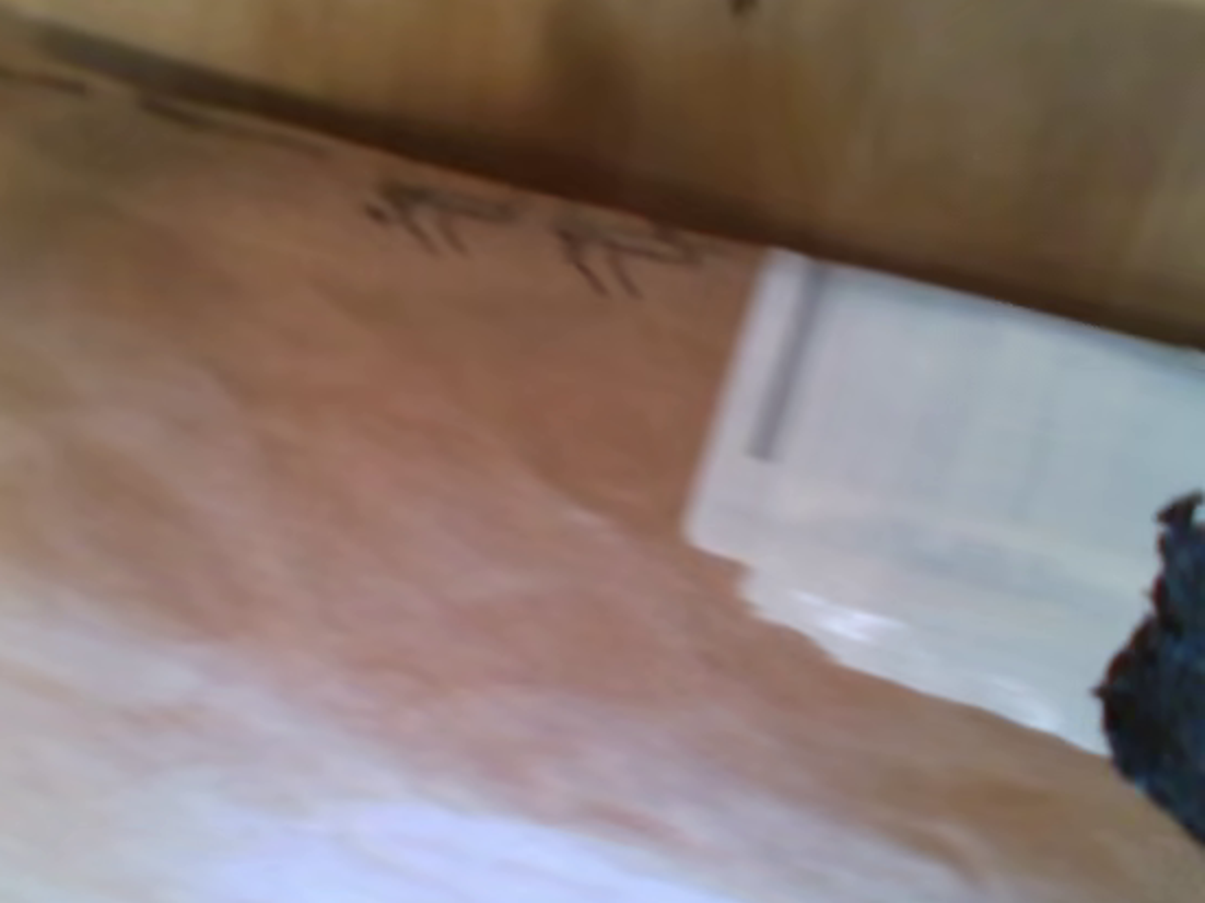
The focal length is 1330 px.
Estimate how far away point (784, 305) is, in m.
0.152
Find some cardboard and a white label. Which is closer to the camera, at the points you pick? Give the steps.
Cardboard: pixel (355, 643), depth ≈ 17.4 cm
White label: pixel (943, 468), depth ≈ 14.9 cm
Compare the depths: 14.9 < 17.4
Closer: white label
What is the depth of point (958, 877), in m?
0.164
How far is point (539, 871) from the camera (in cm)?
18.7
